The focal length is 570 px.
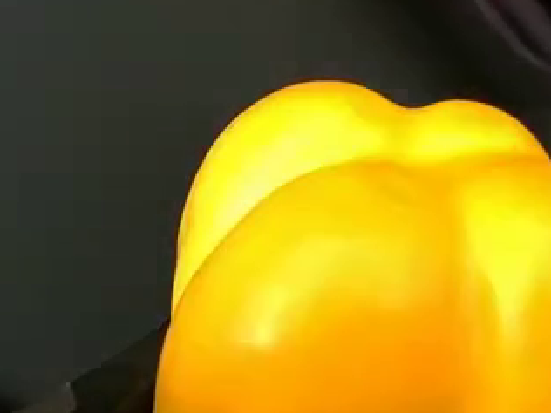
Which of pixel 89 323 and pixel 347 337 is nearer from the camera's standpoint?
pixel 347 337

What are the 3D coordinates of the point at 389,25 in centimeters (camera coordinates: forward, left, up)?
(26.3, -5.3, 8.4)

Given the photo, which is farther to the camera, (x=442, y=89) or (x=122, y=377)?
(x=442, y=89)

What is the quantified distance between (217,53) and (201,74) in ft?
0.038

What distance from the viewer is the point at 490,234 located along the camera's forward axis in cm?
6.4

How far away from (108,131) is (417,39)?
14.7 centimetres

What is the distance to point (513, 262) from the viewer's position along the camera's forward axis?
62 millimetres

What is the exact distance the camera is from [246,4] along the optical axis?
259 mm

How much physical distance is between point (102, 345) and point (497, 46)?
9.23 inches

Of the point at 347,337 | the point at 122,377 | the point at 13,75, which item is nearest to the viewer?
the point at 347,337

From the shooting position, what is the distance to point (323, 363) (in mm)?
56

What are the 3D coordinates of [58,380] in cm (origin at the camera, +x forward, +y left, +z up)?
(26.5, 9.9, -8.1)

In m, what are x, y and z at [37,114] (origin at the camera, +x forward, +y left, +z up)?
(0.259, 0.103, 0.040)

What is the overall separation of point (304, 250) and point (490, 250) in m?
0.022

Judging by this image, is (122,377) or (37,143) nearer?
(122,377)

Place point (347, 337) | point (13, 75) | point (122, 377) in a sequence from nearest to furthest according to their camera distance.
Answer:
point (347, 337)
point (122, 377)
point (13, 75)

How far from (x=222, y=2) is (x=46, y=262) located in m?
0.140

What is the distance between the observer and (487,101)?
0.880ft

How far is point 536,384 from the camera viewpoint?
58mm

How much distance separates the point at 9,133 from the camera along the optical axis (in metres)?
0.259

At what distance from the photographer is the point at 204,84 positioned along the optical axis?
26.1cm

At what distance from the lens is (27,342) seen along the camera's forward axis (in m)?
0.263

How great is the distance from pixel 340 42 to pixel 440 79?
50 millimetres
